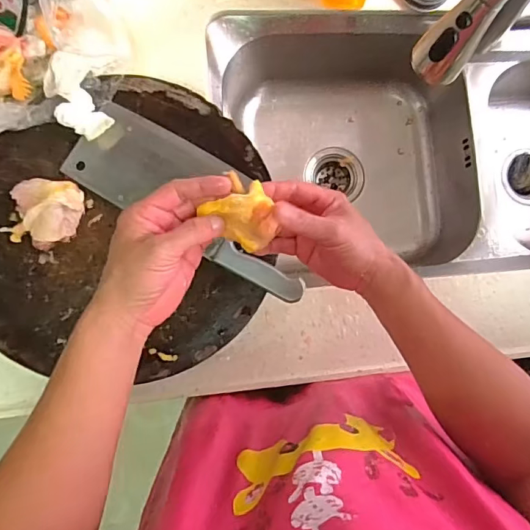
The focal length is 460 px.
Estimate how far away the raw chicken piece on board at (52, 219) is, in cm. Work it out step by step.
Opposite edges: (10, 196), (84, 196)
Physical span ≈ 8.5 cm
Apparent span = 84 - 10 = 74 px
Distance = focal length × physical span / apparent span = 460 × 8.5 / 74 = 52.8 cm
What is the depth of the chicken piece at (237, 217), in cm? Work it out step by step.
Opposite edges: (203, 202), (264, 251)
Physical span ≈ 6.8 cm
Apparent span = √((264 - 203)² + (251 - 202)²) = 78 px
Distance = focal length × physical span / apparent span = 460 × 6.8 / 78 = 40.1 cm
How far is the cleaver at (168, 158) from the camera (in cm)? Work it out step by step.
Opposite edges: (69, 153), (303, 286)
Physical span ≈ 32.4 cm
Apparent span = √((303 - 69)² + (286 - 153)²) = 269 px
Distance = focal length × physical span / apparent span = 460 × 32.4 / 269 = 55.4 cm
